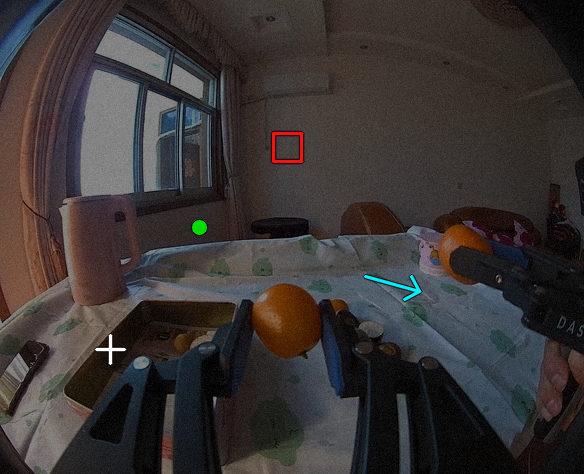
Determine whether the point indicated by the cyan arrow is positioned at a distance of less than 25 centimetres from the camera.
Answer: no
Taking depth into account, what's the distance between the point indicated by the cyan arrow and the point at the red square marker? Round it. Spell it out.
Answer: two hundred forty-seven centimetres
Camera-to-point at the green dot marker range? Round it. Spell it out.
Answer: one hundred ninety-six centimetres
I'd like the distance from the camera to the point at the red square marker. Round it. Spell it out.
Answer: two hundred forty-six centimetres
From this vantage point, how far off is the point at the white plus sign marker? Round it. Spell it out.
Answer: eighteen centimetres
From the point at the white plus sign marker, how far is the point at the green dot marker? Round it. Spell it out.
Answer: one hundred ninety-one centimetres
